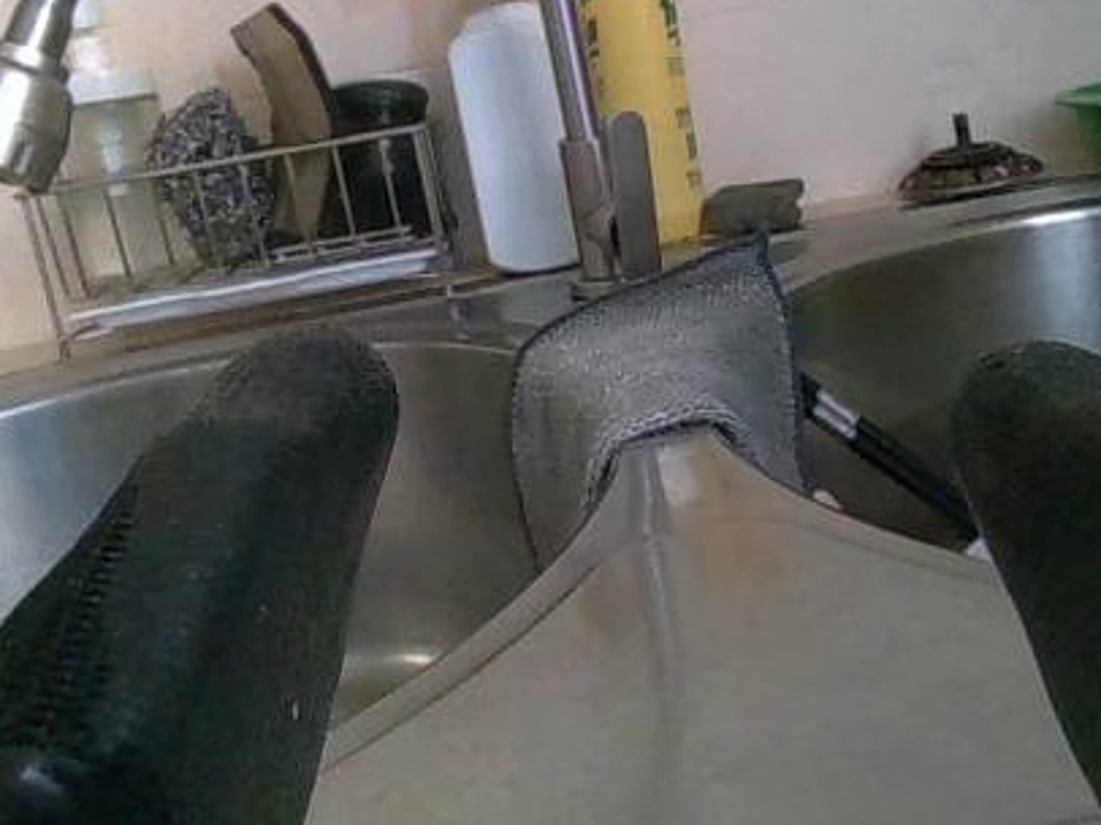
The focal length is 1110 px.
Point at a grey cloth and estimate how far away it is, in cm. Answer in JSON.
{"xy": [687, 346], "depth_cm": 40.9}
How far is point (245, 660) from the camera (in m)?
0.065
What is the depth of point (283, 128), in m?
0.521
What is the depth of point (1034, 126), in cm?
62.5
